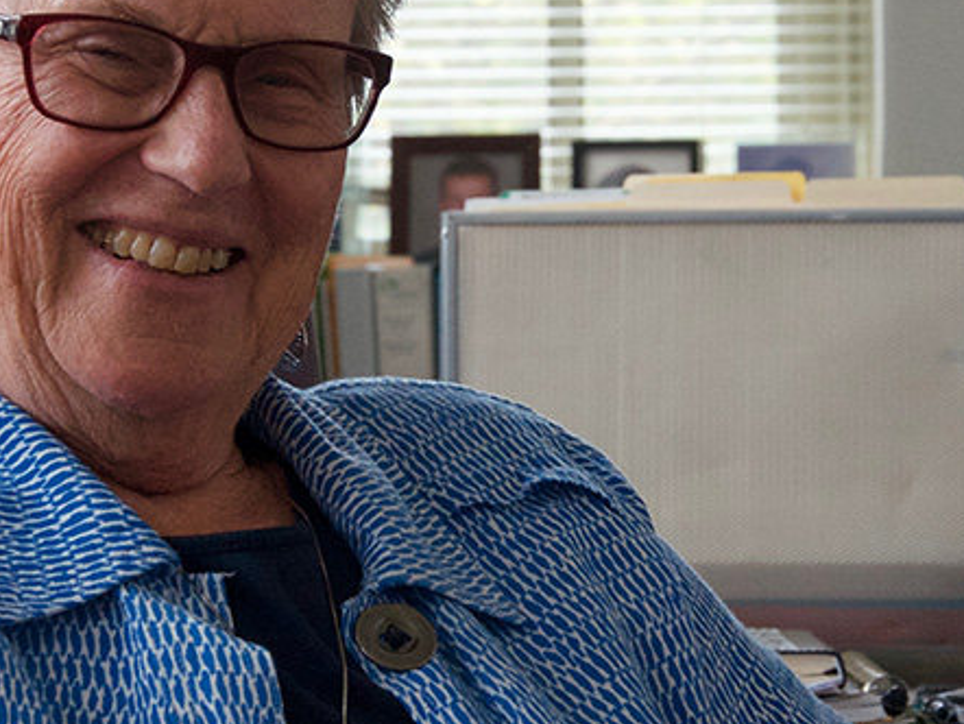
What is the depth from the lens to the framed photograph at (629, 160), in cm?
298.2
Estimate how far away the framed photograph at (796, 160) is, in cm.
276.9
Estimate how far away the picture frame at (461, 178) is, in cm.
291.6
